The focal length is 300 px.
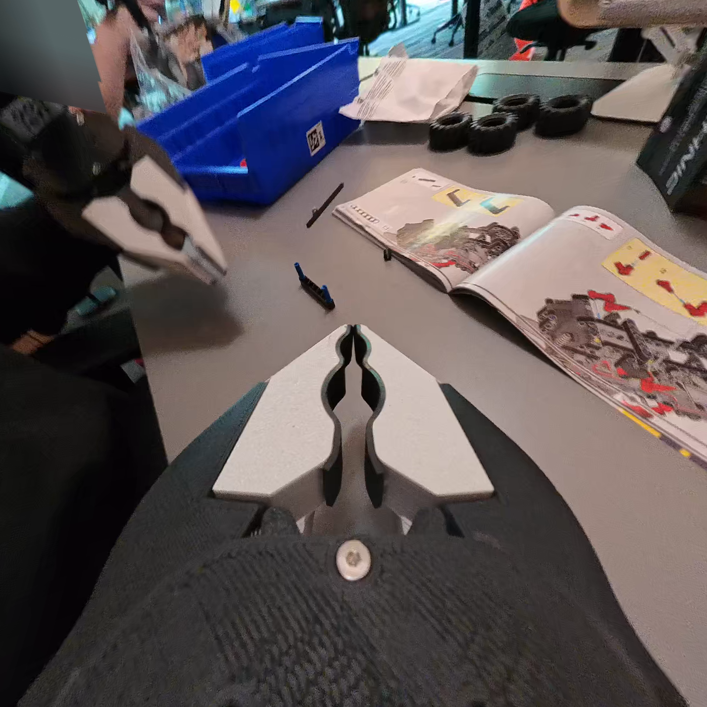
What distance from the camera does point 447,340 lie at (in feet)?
0.719

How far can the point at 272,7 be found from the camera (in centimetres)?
279.4

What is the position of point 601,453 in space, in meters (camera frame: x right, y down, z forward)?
(0.130, 0.053, 0.156)

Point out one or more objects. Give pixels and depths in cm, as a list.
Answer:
- blue bin [267, 126]: 35.7 cm
- thin black axle [325, 205]: 37.3 cm
- small black pin [387, 254]: 28.6 cm
- grey table [563, 435]: 16.5 cm
- open manual [516, 267]: 22.1 cm
- box [685, 153]: 23.4 cm

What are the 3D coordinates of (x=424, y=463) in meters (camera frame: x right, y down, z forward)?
(0.017, 0.026, 0.070)

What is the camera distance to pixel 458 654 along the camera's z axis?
4.0cm

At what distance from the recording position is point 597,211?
0.231m

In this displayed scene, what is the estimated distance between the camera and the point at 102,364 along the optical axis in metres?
0.351

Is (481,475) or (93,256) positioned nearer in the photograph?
(481,475)

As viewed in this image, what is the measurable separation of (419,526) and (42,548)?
0.212m

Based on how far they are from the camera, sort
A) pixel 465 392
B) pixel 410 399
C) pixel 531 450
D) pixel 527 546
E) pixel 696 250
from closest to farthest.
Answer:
pixel 527 546 < pixel 410 399 < pixel 531 450 < pixel 465 392 < pixel 696 250

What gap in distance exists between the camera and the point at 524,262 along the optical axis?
22.3 centimetres

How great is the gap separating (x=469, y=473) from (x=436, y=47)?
5.041 meters

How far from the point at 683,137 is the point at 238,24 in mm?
4642

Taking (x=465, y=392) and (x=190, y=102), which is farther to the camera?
(x=190, y=102)

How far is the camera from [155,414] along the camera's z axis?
25.3 cm

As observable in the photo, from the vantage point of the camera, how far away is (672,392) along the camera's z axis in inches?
6.49

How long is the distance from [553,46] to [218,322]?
242.2cm
